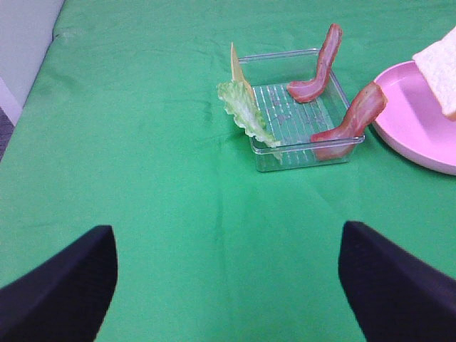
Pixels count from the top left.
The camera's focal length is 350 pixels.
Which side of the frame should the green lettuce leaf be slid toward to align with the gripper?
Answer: left
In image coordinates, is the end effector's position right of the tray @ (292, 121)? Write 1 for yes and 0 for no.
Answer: 0
